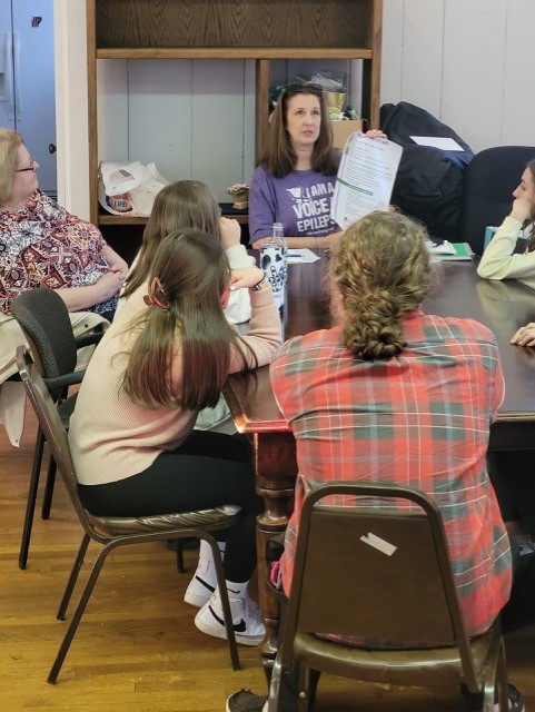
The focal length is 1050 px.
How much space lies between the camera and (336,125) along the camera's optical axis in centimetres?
457

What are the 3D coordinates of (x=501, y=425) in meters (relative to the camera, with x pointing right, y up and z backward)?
(0.44, -0.13, -1.99)

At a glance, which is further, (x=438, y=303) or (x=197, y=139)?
(x=197, y=139)

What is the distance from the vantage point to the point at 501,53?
504 centimetres

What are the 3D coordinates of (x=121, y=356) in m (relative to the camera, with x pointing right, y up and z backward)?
(-0.31, 0.00, -2.24)

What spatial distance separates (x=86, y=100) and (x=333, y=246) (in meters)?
3.32

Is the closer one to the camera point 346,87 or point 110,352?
point 110,352

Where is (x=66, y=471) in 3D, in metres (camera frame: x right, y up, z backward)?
(-0.43, -0.25, -2.23)

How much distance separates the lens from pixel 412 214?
4.73 meters

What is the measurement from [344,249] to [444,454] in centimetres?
39

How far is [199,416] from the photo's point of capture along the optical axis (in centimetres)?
274

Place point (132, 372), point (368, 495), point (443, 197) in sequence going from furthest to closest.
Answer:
point (443, 197) > point (132, 372) > point (368, 495)

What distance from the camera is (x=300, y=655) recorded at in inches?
67.1

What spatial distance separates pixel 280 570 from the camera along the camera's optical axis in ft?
6.11

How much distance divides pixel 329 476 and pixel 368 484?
191 mm

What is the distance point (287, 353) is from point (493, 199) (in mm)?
3046

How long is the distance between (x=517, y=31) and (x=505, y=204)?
103 cm

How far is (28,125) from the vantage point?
6.89 m

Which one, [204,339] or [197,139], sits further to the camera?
[197,139]

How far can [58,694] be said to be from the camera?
231 cm

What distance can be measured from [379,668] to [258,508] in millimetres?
736

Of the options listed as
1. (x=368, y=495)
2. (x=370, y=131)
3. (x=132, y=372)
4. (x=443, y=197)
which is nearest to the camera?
(x=368, y=495)

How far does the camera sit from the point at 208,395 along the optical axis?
220cm
